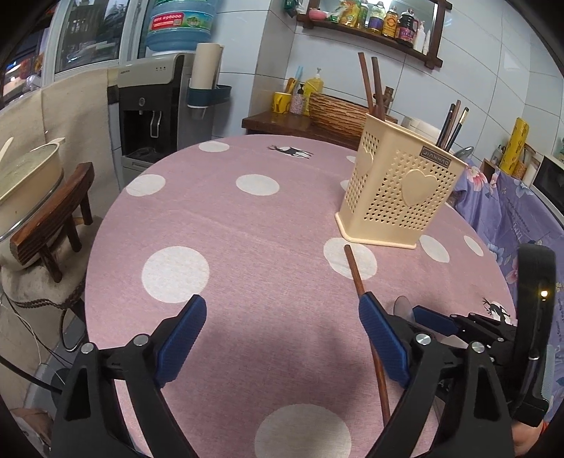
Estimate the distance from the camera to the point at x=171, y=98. 51.9 cm
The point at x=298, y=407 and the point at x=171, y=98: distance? 78.1 cm
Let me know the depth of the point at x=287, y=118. 83.9 cm
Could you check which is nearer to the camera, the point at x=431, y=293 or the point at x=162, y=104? the point at x=431, y=293
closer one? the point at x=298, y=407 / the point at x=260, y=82 the point at x=298, y=407
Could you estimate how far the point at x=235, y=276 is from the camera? 20.2 cm
